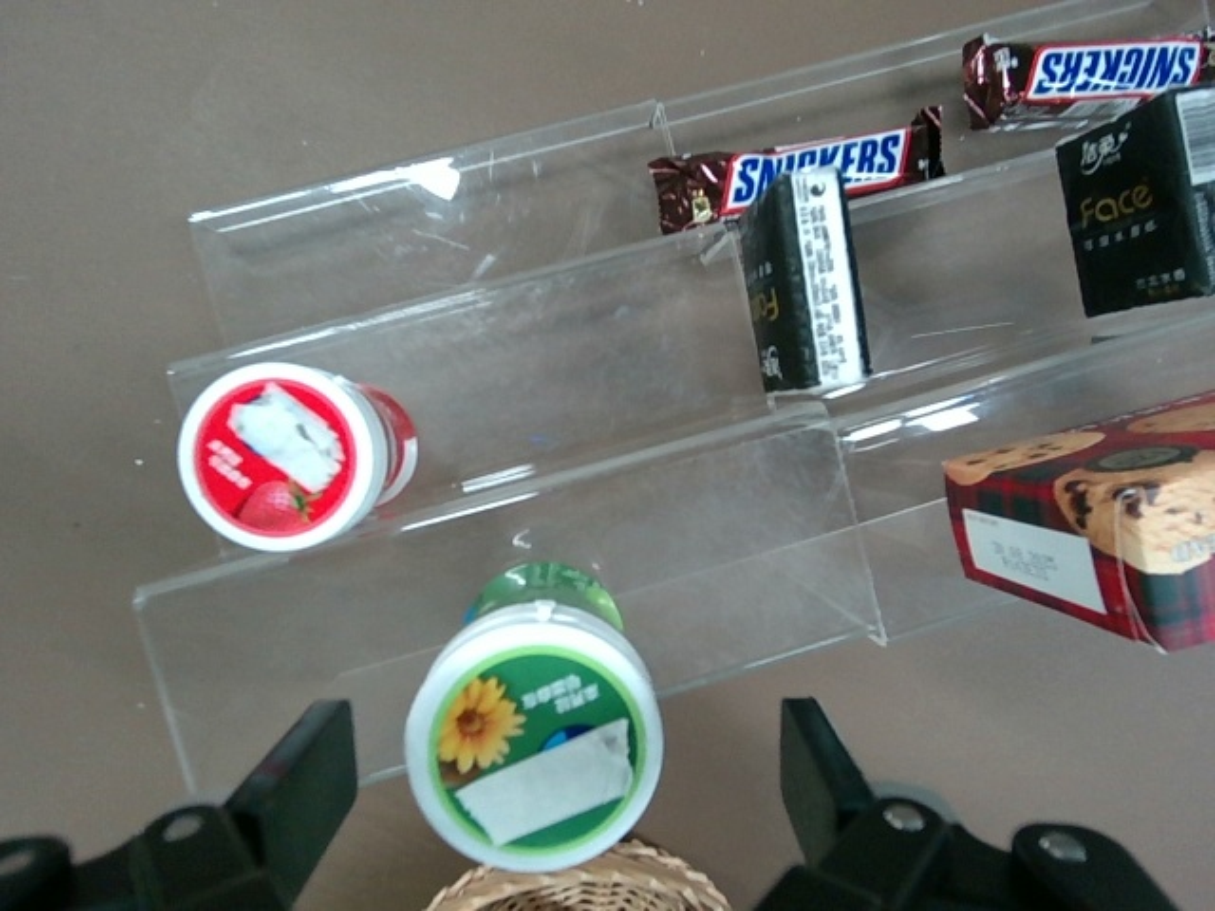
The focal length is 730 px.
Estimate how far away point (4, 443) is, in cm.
36.3
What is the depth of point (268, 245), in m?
0.37
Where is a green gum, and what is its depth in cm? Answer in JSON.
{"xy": [532, 731], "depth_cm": 15.3}
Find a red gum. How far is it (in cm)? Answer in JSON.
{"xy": [289, 458], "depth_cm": 20.6}
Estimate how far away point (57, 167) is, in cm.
36.2
